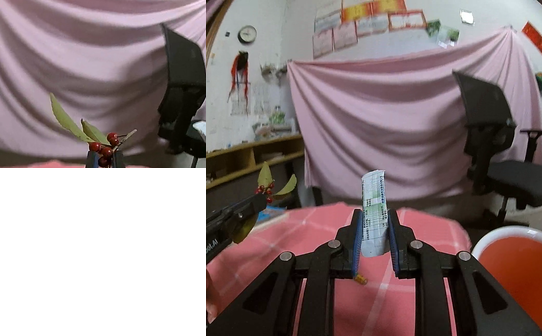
Operator: Taking depth into account, what's the distance between the spot at pixel column 28, row 120 and the leafy sprig at column 101, row 143?
Robot: 0.923 m
Operator: nearer the camera? the spot at pixel column 28, row 120 or the leafy sprig at column 101, row 143
Robot: the leafy sprig at column 101, row 143
Operator: Find the depth of the spot at pixel column 93, row 115.
Robot: 1.028 m
Operator: How far off is the spot at pixel column 103, row 61 from whoever took this picture?
Robot: 1.026 m
